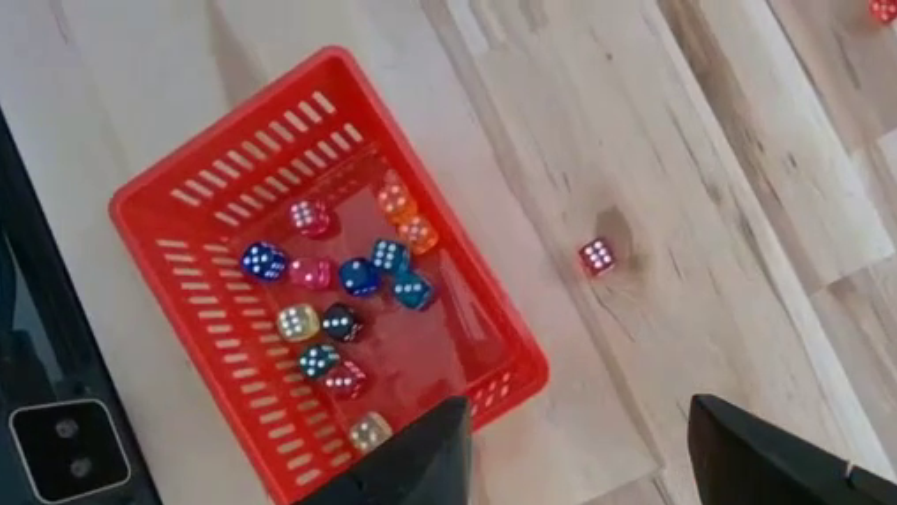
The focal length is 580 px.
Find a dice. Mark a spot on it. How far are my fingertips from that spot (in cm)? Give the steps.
Where the fingertips would meet: pixel (589, 415), depth ≈ 10.9 cm
Dice: pixel (265, 258), depth ≈ 26.0 cm
Forward = object depth - fingertip depth = 26.0 - 10.9 = 15.1 cm
Right of the fingertips ≈ -13.2 cm
Down from the fingertips ≈ -4.5 cm
Distance = sqrt(forward^2 + right^2 + down^2) = sqrt(15.1^2 + (-13.2)^2 + (-4.5)^2) = 20.6 cm
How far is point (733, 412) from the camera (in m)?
0.096
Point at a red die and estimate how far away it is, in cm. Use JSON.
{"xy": [595, 255], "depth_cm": 25.0}
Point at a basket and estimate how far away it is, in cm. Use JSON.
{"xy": [313, 142], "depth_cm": 25.1}
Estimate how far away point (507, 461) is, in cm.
26.3
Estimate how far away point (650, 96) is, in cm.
26.4
